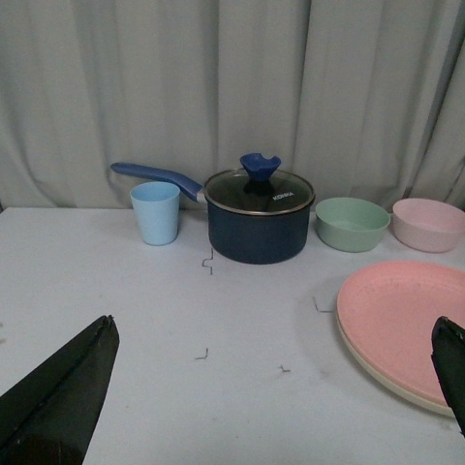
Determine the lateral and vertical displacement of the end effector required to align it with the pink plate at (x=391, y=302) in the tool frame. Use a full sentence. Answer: The gripper should go 0.195 m to the right and 0.246 m down.
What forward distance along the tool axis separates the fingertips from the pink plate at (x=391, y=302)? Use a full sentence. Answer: The axial distance from the jaws to the pink plate at (x=391, y=302) is 0.304 m.
